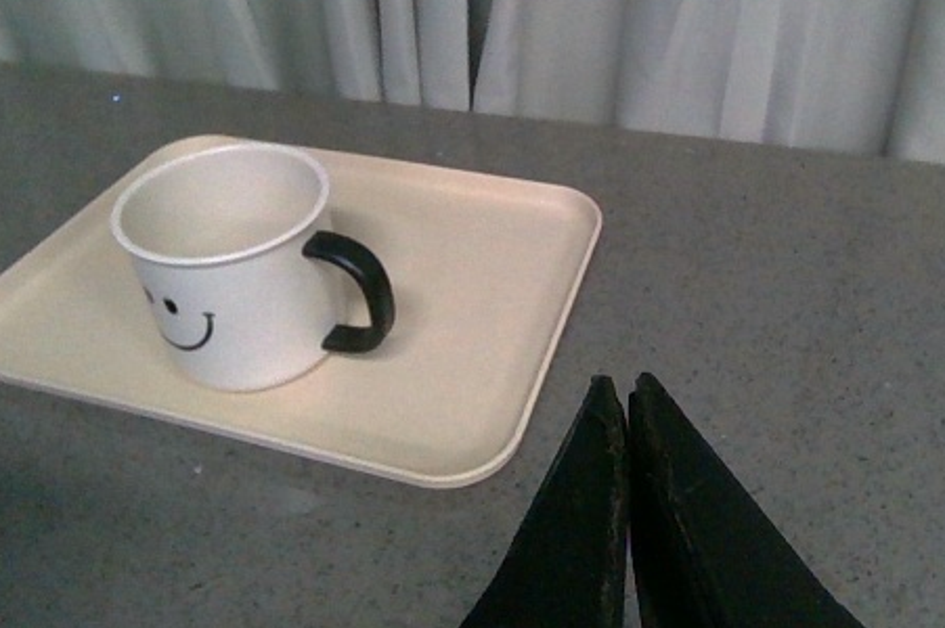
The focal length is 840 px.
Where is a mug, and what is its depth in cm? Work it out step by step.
Location: (225, 233)
Edges: (201, 152), (305, 369)
Span in the image = sqrt((305 - 201)^2 + (369 - 152)^2) = 241 px
Actual span: about 11.8 cm
Depth = focal length * actual span / span in the image = 840 * 11.8 / 241 = 41.1 cm
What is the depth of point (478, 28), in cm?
59.9
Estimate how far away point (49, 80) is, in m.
0.691
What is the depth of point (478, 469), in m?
0.349
